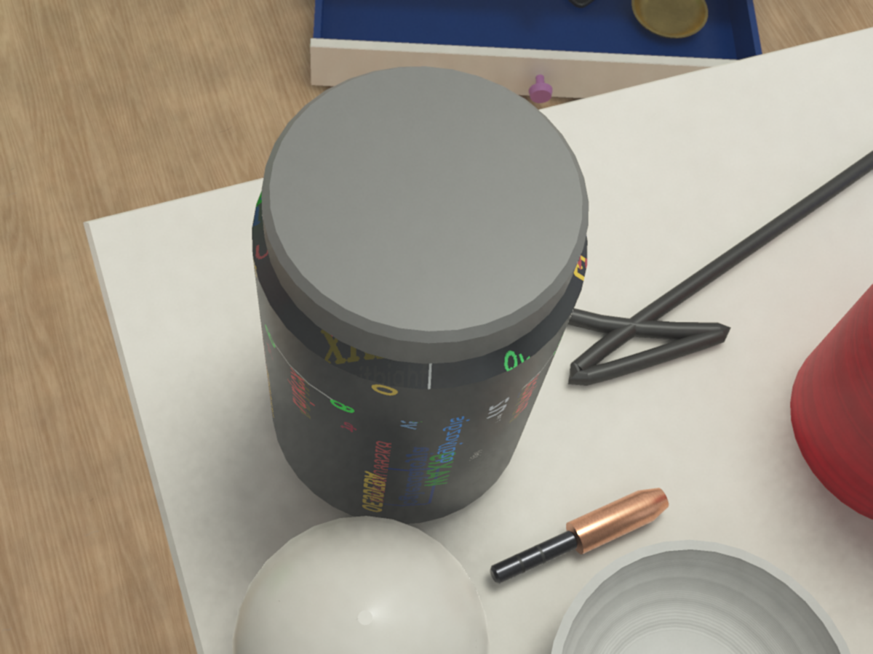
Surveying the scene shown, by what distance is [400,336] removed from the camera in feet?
0.824

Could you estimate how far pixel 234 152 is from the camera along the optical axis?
50.06 inches

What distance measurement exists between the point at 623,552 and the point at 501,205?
0.154 meters

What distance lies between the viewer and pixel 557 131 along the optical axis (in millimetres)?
280

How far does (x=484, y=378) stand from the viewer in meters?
0.268

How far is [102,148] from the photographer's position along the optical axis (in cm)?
125.9

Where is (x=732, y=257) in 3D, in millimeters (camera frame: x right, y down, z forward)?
(111, -26, 420)

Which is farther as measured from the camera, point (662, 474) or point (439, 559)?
point (662, 474)

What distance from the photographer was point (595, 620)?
0.347m

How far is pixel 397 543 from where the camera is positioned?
11.91 inches

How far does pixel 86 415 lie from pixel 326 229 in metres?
0.922

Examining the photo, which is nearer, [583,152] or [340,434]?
[340,434]

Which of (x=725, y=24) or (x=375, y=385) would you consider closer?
(x=375, y=385)

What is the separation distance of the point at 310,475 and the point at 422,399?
94 millimetres

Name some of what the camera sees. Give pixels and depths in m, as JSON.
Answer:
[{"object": "jar", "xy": [414, 285], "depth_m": 0.256}]

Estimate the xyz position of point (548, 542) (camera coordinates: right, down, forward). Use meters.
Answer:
(0.036, 0.069, 0.363)

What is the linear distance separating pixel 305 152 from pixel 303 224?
20 millimetres

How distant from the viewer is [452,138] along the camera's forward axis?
27.5cm
